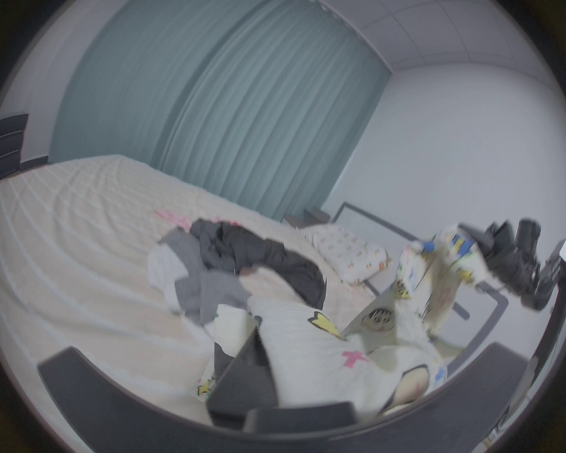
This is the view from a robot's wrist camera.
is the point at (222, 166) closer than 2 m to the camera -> yes
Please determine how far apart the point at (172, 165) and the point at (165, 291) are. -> 1.313 m
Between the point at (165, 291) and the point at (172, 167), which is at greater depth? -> the point at (172, 167)
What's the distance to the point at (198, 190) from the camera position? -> 0.963 m
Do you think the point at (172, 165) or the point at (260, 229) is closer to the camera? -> the point at (260, 229)
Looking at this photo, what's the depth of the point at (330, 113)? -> 1.331 m
